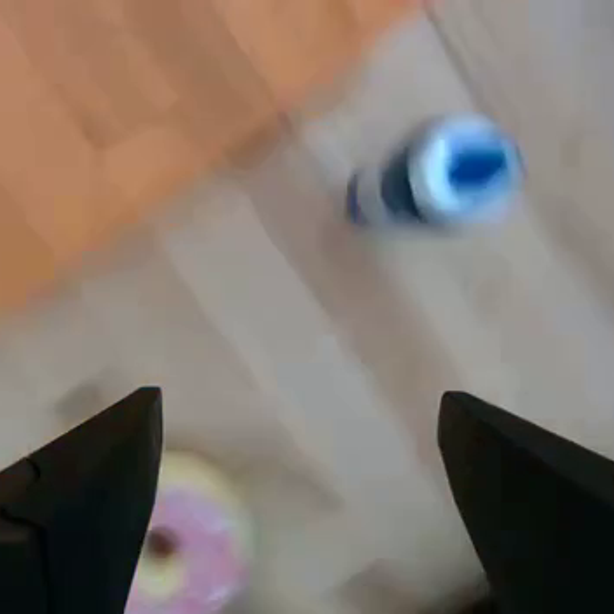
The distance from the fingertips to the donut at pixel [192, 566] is 17 cm.
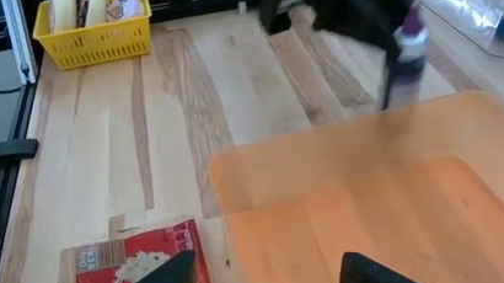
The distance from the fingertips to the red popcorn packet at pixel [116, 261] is 24 cm.
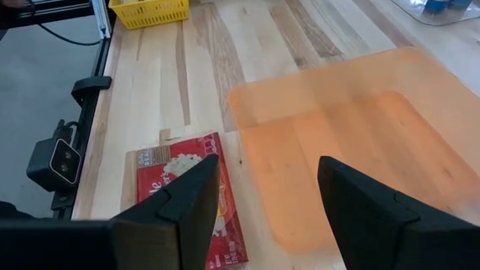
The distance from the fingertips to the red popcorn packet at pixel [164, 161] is 24 cm.
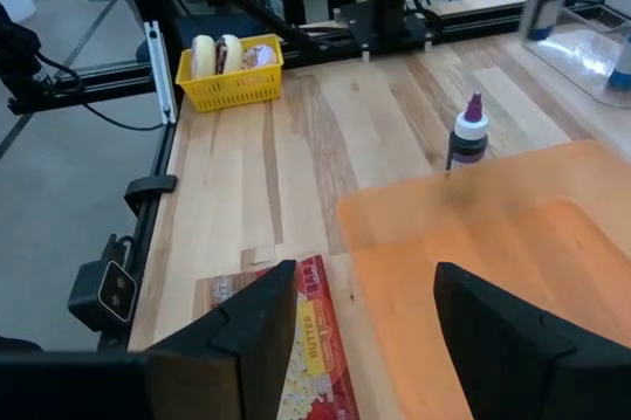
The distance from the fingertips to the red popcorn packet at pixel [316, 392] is 20 cm.
